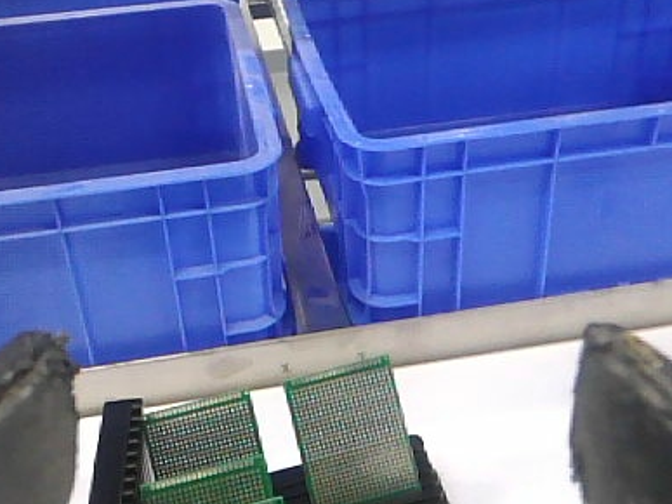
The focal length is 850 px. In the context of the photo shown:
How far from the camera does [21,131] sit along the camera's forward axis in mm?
807

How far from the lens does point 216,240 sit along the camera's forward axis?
0.563 meters

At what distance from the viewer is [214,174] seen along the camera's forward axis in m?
0.524

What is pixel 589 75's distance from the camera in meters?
0.883

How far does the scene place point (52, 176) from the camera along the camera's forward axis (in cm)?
82.8

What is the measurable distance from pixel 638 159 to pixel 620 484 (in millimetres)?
531

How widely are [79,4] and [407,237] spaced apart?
658mm

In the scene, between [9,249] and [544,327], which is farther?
[544,327]

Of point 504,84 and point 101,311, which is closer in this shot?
point 101,311

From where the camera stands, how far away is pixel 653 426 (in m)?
0.089

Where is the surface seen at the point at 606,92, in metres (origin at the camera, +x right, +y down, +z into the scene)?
(0.284, -0.167, 0.896)

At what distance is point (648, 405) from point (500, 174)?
0.496m

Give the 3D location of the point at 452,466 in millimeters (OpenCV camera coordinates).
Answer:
(71, 131, 540)

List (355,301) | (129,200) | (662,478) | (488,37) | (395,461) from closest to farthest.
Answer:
(662,478) < (395,461) < (129,200) < (355,301) < (488,37)

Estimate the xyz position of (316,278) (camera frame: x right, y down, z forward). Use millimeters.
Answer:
(-15, 21, 667)

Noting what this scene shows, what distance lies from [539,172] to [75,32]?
0.442 metres

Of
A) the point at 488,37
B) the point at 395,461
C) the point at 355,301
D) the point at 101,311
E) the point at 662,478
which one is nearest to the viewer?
the point at 662,478

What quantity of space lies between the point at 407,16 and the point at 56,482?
0.763 meters

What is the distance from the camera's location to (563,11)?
84.2 cm

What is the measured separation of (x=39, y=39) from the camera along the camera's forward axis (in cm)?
76.0

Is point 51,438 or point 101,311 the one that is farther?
point 101,311

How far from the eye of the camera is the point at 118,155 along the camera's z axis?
83.8cm

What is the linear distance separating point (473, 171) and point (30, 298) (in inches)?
11.97
